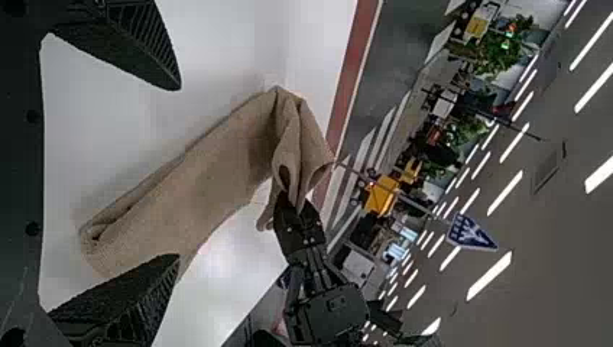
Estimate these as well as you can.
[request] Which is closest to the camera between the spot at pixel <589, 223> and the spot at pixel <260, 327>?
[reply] the spot at pixel <589, 223>
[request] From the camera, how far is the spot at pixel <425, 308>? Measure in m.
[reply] about 6.16 meters
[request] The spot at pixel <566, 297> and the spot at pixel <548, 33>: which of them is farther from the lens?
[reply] the spot at pixel <548, 33>
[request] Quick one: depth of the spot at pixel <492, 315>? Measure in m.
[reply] about 4.05 meters
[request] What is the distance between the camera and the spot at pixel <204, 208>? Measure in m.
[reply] about 0.37 meters
